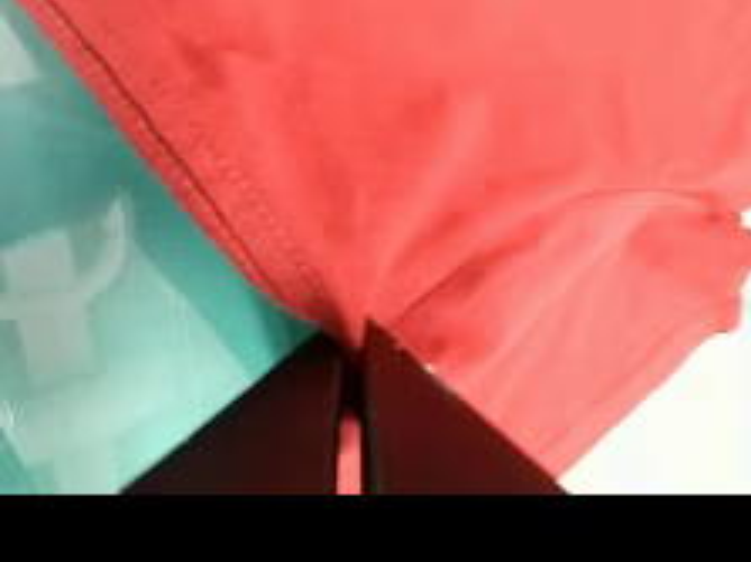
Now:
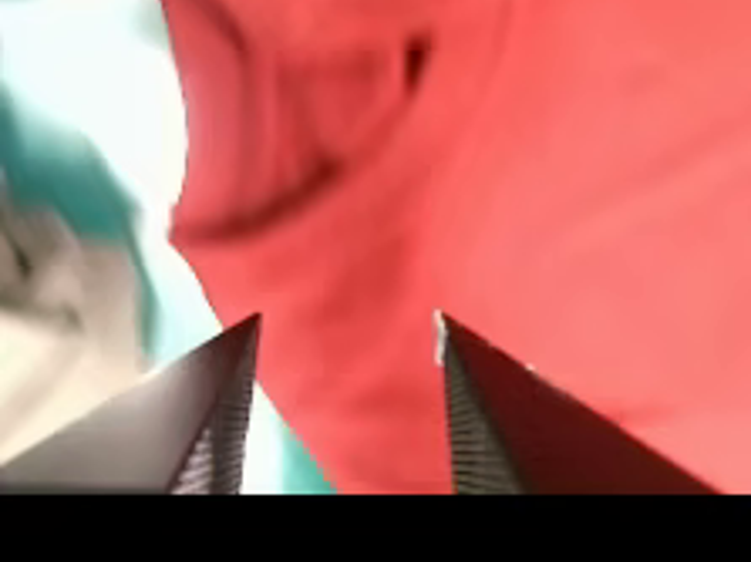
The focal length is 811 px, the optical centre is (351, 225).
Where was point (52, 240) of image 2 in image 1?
out of view
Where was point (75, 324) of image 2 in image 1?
out of view
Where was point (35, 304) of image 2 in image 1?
out of view
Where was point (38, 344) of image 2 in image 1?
out of view
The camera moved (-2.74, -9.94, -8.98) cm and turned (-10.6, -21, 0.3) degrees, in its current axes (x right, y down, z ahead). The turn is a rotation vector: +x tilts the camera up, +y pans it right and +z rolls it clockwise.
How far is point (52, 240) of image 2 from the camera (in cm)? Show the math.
Same point in image 1: out of view, so can't triangulate
Estimated depth ≈ 19.6 cm
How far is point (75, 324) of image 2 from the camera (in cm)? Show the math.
Same point in image 1: out of view, so can't triangulate
Estimated depth ≈ 18.8 cm
